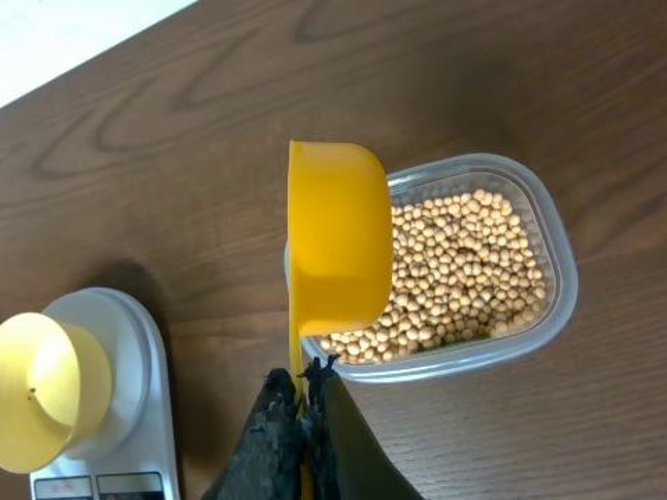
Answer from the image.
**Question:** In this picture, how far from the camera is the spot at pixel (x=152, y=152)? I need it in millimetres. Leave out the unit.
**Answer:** 431

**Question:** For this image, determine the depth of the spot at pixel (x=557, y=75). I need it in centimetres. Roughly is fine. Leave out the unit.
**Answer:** 34

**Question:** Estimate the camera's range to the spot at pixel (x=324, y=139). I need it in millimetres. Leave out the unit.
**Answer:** 380

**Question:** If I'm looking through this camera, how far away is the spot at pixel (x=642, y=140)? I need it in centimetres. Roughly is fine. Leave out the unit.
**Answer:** 31

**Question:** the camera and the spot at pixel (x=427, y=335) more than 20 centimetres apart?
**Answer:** Yes.

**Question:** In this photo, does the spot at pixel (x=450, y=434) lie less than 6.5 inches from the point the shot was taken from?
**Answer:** No.

